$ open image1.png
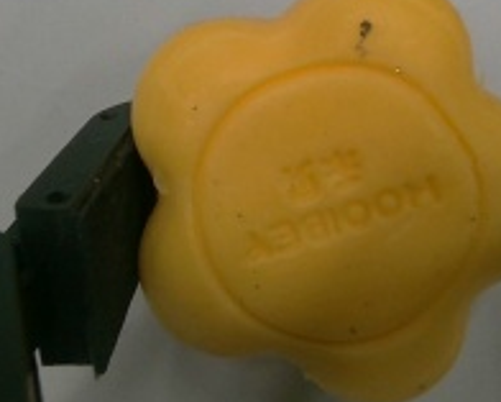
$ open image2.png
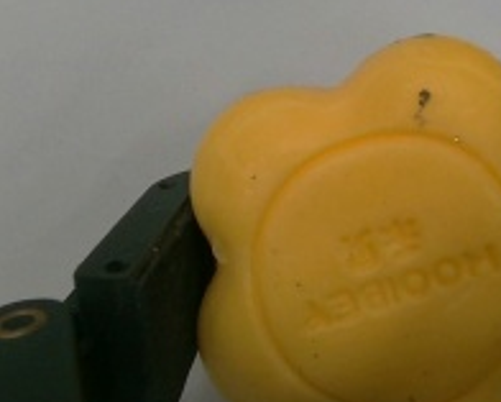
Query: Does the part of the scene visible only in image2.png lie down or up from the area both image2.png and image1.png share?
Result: Up.
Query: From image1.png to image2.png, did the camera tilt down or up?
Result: Up.
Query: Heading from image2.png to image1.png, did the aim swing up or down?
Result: Down.
